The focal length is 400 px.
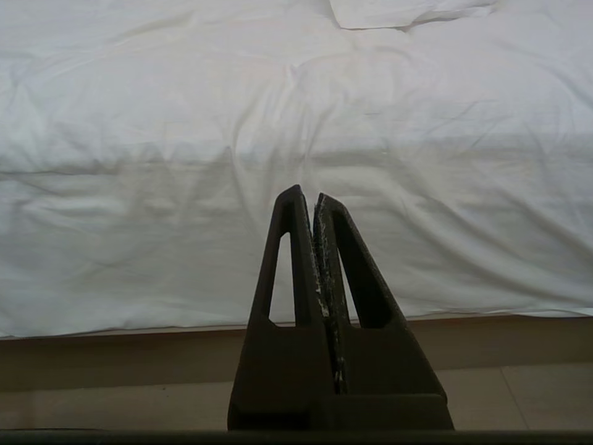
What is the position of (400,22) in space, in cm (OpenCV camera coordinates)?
(13.3, -25.8, 52.0)

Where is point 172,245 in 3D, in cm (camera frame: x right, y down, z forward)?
(-13.0, 2.4, 40.9)

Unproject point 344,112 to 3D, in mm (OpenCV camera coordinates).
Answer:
(44, -101, 369)

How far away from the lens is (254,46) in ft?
1.52

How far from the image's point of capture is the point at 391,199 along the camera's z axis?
1.270 ft

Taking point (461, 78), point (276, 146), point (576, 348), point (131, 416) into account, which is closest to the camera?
point (276, 146)

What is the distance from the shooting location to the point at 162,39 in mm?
479

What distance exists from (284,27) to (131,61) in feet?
0.65

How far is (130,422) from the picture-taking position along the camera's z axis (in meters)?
0.70

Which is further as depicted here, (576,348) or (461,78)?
(576,348)

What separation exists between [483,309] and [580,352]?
0.46 metres

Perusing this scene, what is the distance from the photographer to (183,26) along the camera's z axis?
0.52m

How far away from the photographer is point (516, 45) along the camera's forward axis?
1.514 ft

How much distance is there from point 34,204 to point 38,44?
8.89 inches

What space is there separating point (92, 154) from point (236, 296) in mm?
211

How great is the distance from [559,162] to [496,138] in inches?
2.70

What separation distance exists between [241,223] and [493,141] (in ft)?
0.82

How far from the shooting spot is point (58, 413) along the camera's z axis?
0.70 meters

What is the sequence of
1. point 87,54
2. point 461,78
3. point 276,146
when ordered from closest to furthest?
point 276,146, point 461,78, point 87,54

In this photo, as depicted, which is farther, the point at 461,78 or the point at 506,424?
the point at 506,424

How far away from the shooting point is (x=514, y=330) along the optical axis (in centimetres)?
74.3

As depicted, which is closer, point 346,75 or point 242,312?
point 346,75

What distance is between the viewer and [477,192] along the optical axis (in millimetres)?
390
